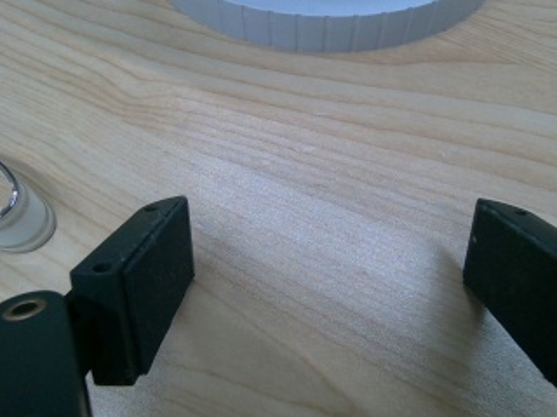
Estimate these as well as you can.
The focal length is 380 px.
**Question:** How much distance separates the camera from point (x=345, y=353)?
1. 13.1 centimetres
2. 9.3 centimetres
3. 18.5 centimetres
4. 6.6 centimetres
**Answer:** 2. 9.3 centimetres

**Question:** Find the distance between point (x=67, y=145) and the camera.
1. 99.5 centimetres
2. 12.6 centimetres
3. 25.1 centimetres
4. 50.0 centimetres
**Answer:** 2. 12.6 centimetres

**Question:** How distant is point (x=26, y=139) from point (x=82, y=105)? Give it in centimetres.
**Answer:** 2.1 centimetres

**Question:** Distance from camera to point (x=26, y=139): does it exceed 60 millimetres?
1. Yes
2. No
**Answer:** 1. Yes

